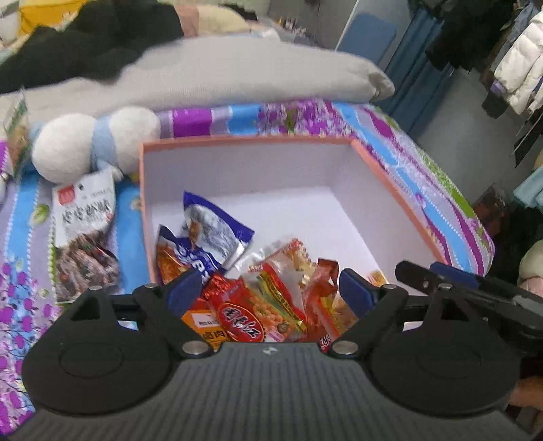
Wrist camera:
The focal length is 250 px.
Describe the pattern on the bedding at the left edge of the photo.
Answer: It has a floral print with purple flowers and dark stems on a pale background.
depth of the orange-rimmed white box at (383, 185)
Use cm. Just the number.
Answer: 36.6
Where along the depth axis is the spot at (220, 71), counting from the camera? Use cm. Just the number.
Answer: 55.8
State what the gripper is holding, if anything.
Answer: The gripper does not appear to be holding anything.
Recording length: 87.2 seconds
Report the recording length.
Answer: 87.2 seconds
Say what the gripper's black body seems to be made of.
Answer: It seems to be made of matte black plastic.
